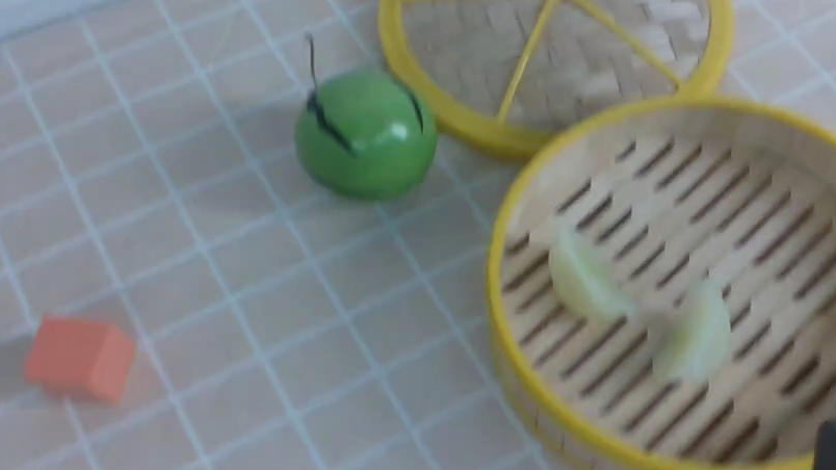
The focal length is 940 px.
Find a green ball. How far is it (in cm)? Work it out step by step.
Position in the image: (364, 135)
Edges: (306, 105), (428, 166)
Size in the image = √((428 − 306)² + (166 − 105)²) = 136 px
Real size ≈ 7.2 cm
Distance = focal length × real size / size in the image = 940 × 7.2 / 136 = 49.8 cm
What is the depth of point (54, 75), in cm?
58.4
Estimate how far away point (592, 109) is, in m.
0.546
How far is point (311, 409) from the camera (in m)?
0.489
